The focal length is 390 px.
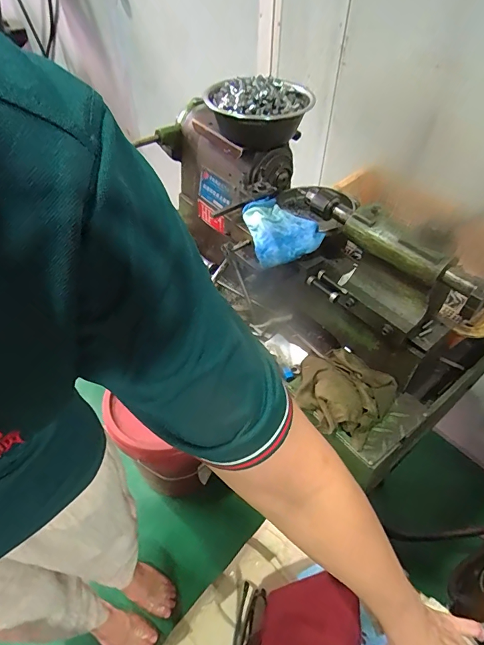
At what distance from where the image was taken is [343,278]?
655 millimetres

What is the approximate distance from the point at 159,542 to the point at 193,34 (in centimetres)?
168.3

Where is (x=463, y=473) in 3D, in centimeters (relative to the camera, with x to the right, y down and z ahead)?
(67.4, 46.1, 120.0)

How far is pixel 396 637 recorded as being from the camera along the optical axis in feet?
1.09

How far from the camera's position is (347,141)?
1.19 meters

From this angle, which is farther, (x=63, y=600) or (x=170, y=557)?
(x=170, y=557)

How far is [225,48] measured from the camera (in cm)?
131.5

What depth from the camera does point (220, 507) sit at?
3.753ft

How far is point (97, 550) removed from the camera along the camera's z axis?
0.68 metres

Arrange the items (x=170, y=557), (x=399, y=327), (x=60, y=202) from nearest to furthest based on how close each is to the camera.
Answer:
(x=60, y=202) → (x=399, y=327) → (x=170, y=557)

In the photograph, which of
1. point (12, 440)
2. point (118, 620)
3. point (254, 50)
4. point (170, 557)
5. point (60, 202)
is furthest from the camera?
point (254, 50)

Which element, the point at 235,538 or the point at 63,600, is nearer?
the point at 63,600

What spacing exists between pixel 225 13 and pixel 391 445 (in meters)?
1.38

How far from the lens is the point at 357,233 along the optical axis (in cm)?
56.6

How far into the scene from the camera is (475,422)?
116.7cm

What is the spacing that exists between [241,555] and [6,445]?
0.37m

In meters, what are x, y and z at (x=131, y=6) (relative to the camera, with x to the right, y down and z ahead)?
(-0.440, -1.255, 1.565)

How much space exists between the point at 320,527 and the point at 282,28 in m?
1.26

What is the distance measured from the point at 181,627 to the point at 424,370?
538mm

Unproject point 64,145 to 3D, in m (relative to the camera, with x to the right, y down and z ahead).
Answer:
(-0.059, -0.059, 0.131)

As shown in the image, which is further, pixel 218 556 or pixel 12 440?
pixel 218 556

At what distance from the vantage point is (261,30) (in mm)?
1150

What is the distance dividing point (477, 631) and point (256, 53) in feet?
4.61
